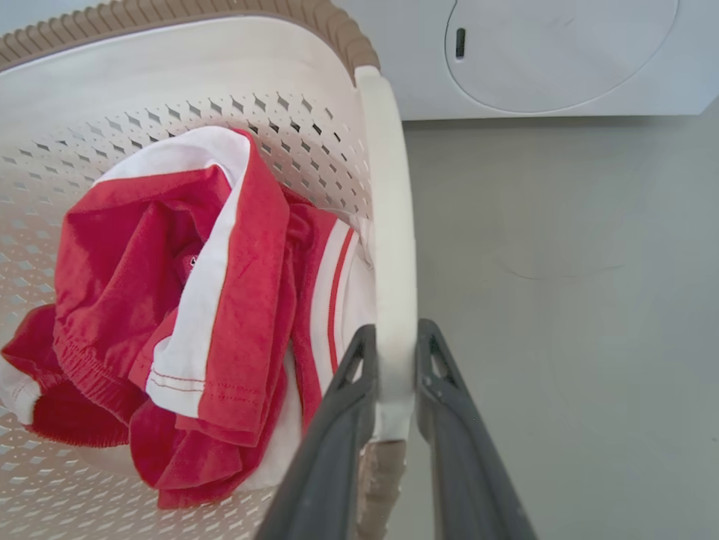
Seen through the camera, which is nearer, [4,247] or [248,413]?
[248,413]

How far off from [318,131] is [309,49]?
45 millimetres

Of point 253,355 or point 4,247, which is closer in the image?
point 253,355

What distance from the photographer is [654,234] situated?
219mm

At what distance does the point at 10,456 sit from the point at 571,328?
34.8 centimetres

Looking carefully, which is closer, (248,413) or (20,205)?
(248,413)

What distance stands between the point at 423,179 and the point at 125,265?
194mm

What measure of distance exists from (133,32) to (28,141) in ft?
0.340

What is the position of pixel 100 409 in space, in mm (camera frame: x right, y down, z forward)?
(-153, 83, 224)

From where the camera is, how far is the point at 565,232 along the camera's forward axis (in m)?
0.235

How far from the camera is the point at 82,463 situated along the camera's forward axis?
238mm

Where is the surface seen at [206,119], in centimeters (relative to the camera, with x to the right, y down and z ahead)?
(-7.7, -7.6, 20.0)

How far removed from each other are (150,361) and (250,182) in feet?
0.327

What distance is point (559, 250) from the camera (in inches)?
9.20

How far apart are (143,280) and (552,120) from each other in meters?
0.278

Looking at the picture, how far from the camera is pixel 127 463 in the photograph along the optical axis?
0.241 m

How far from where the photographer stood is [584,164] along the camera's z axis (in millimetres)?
242

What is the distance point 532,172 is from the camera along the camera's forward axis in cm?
25.1

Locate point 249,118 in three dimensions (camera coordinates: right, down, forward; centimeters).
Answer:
(-5.4, -7.4, 19.5)

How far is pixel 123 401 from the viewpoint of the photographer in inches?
8.03

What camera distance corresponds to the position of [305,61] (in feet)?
0.509
